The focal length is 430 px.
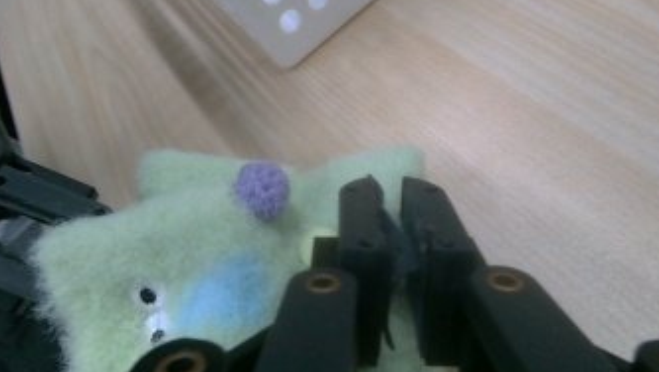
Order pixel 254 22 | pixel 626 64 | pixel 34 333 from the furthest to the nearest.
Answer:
1. pixel 34 333
2. pixel 254 22
3. pixel 626 64

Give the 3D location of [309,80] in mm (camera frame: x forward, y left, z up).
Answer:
(192, 9, 47)

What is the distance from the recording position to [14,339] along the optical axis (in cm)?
33.4

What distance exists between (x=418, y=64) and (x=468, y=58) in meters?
0.019

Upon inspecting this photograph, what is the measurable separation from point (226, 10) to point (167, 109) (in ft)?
0.217

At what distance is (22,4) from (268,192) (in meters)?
0.385

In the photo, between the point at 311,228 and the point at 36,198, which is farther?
the point at 36,198

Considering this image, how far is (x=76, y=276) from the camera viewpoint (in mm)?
87

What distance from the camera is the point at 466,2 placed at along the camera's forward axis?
175mm

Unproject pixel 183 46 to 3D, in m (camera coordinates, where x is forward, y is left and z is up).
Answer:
(0.242, 0.081, 0.078)

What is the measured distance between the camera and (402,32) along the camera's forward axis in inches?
7.17

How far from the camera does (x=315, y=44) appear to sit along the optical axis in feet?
0.633

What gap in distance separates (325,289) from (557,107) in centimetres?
11.4

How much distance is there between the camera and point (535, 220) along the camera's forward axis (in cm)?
12.8

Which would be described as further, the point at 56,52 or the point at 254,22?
the point at 56,52

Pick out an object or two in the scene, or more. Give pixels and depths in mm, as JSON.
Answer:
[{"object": "plush toy", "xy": [204, 244], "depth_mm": 92}]

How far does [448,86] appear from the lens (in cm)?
16.1

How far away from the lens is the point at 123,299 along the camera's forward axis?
88mm
